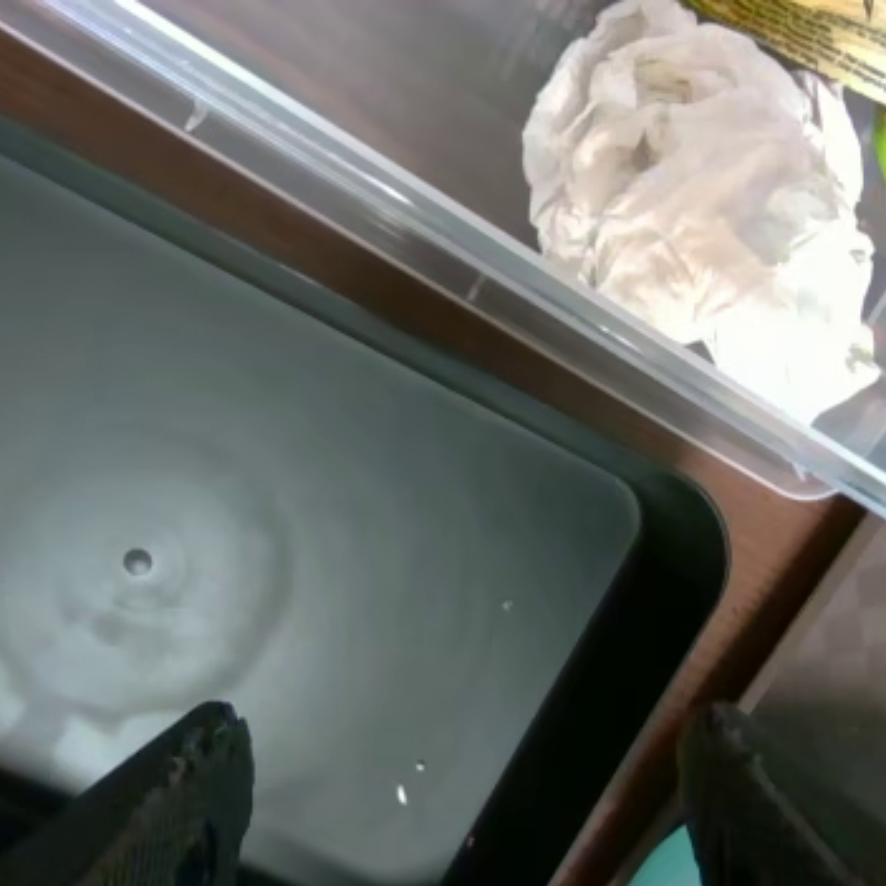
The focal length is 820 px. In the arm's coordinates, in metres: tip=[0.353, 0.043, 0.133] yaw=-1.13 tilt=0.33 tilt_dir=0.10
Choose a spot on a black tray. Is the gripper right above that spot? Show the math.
Black tray: pixel (129, 508)
Where the gripper would land: (401, 502)
Gap right in the image ≈ -0.076 m
Gap up in the image ≈ -0.001 m
Image right, in the arm's axes = (cos(yaw), sin(yaw)) = (cos(-1.13), sin(-1.13)) = (0.427, -0.904)
Image up, in the arm's axes = (-sin(yaw), cos(yaw)) = (0.904, 0.427)
Move = gap right × image right + gap up × image up = -0.076 × (0.427, -0.904) + (-0.001) × (0.904, 0.427) = (-0.033, 0.068) m
Target = tip + move = (0.353, 0.043) + (-0.033, 0.068) = (0.320, 0.111) m
Distance to move = √((-0.033)² + 0.068²) = 0.076 m
Lined up (within 0.02 m)? 0.076 ≥ 0.02, so no
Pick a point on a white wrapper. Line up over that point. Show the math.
White wrapper: pixel (708, 188)
Where the gripper would land: (401, 502)
Gap right in the image ≈ 0.060 m
Gap up in the image ≈ 0.078 m
Image right, in the arm's axes = (cos(yaw), sin(yaw)) = (cos(-1.13), sin(-1.13)) = (0.427, -0.904)
Image up, in the arm's axes = (-sin(yaw), cos(yaw)) = (0.904, 0.427)
Move = gap right × image right + gap up × image up = 0.060 × (0.427, -0.904) + 0.078 × (0.904, 0.427) = (0.096, -0.021) m
Target = tip + move = (0.353, 0.043) + (0.096, -0.021) = (0.449, 0.022) m
Distance to move = √(0.096² + (-0.021)²) = 0.098 m
Already lined up (within 0.02 m)? 0.098 ≥ 0.02, so no
